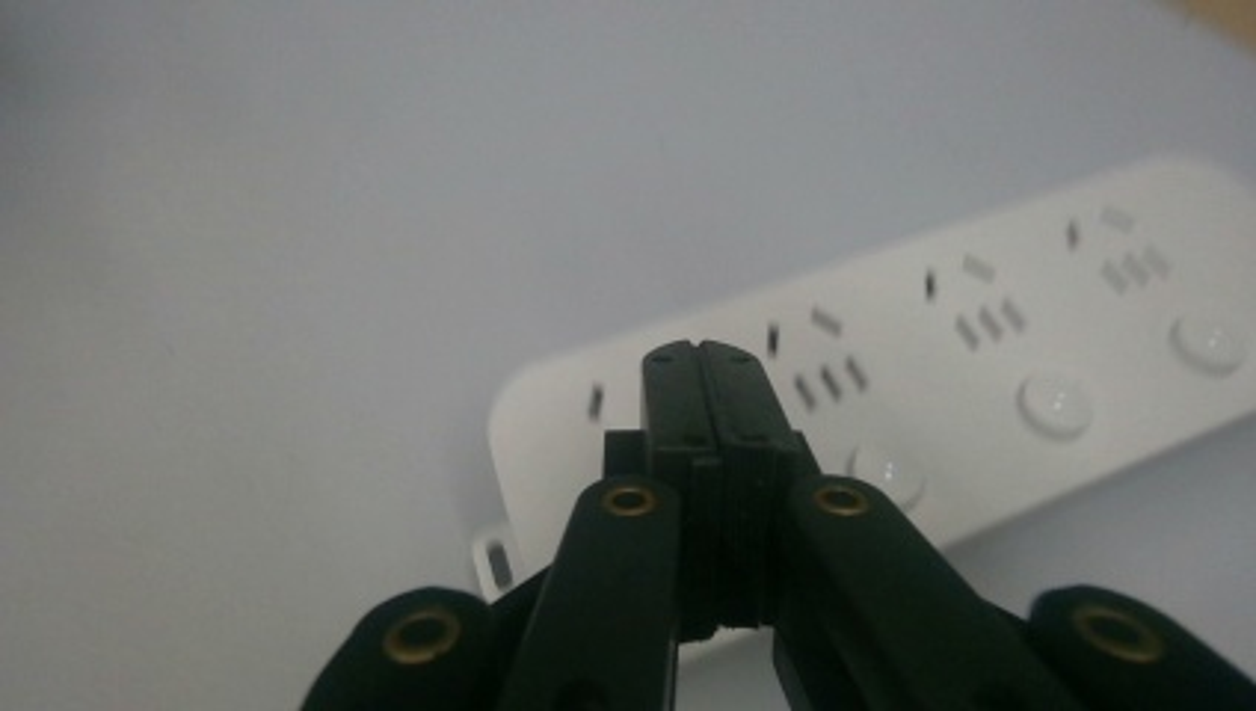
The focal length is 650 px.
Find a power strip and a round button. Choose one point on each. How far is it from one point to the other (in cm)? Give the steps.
Power strip: at (1005, 356), depth ≈ 14.3 cm
Round button: at (1053, 401), depth ≈ 13.7 cm
Gap across the image ≈ 1.2 cm
Depth gap = 14.3 − 13.7 = 0.6 cm
Distance = √(gap across the image² + depth gap²) = √(1.2² + 0.6²) = 1.3 cm
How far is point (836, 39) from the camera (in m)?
0.249
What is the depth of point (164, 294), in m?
0.189
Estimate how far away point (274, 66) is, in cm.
24.1
